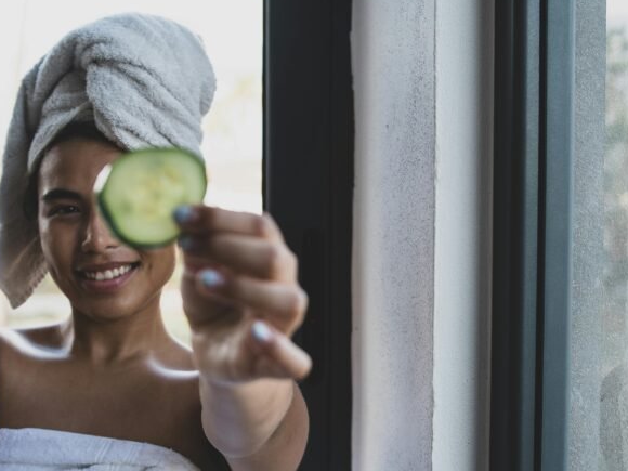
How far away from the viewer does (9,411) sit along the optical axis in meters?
1.04

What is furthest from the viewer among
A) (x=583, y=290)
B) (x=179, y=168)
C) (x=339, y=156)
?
(x=339, y=156)

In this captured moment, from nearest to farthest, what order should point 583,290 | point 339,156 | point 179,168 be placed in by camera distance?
point 179,168
point 583,290
point 339,156

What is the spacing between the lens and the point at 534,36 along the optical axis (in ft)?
2.95

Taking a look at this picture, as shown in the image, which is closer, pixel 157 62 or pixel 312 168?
pixel 157 62

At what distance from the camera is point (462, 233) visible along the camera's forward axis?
0.97 metres

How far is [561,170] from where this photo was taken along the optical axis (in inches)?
35.5

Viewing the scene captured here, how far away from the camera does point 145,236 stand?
2.45ft

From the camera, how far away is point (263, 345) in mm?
667

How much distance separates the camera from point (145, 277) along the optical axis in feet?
3.38

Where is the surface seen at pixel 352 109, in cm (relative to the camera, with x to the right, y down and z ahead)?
(6, -20, 127)

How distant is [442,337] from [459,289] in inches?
2.4

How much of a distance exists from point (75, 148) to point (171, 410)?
0.36 m

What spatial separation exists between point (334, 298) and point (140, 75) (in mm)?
496

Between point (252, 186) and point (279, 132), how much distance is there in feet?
0.34

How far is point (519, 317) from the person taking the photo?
0.89 metres

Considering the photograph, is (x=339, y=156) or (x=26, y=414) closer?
(x=26, y=414)

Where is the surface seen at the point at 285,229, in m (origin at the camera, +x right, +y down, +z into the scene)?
(-0.05, -0.01, 1.28)

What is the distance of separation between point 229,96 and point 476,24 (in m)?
0.46

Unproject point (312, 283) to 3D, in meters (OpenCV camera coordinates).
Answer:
(0.00, 0.08, 1.27)

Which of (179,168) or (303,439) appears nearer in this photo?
(179,168)

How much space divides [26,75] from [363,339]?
61 cm

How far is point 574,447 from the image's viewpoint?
93 cm
